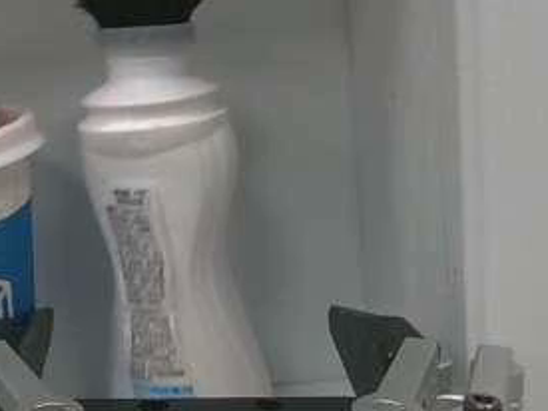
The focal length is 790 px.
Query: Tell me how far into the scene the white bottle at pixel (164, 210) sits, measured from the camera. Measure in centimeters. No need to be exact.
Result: 21 cm
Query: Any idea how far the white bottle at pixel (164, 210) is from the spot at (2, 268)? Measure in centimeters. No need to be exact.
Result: 4 cm
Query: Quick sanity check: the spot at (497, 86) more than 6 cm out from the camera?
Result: yep
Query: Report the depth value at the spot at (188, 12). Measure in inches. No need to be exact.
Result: 8 in
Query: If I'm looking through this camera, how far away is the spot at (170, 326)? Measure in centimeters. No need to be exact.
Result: 21 cm
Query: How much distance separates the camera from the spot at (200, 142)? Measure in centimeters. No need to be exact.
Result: 20 cm
